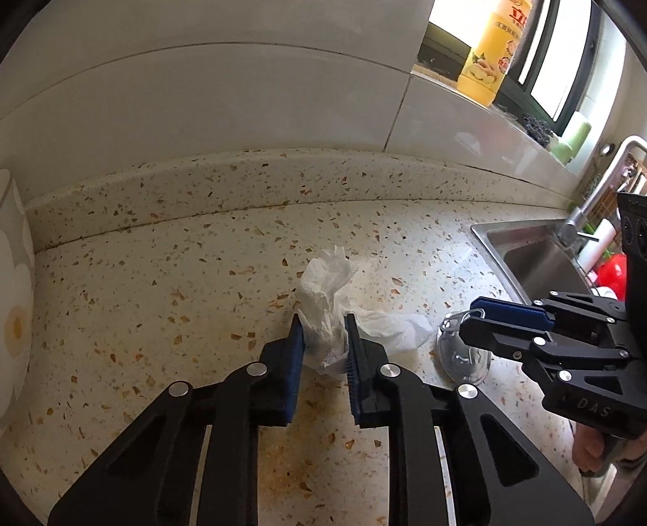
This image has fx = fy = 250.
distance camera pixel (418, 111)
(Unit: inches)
7.3 inches.
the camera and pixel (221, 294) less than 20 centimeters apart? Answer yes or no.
Yes.
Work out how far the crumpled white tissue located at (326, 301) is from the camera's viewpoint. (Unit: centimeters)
11.0 centimeters.
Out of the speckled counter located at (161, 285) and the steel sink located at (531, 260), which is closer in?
The speckled counter.
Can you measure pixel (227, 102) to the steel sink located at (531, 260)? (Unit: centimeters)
46.7 centimeters.
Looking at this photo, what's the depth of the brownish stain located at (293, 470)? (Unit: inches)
3.5 inches.
